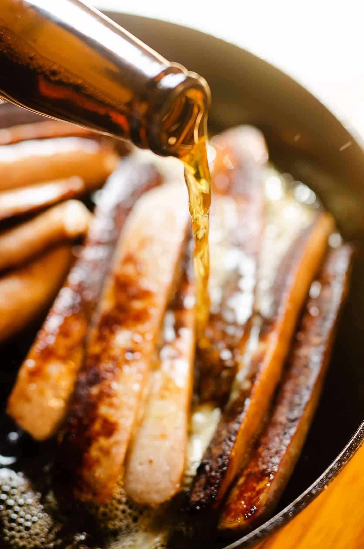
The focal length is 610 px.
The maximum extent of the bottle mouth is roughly 1.0 in.
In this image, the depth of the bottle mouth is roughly 7.1 in.
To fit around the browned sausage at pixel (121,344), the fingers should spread 1.0 in.
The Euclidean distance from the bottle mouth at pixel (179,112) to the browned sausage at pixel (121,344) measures 3.9 in.
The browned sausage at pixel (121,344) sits 9.4 in from the camera.
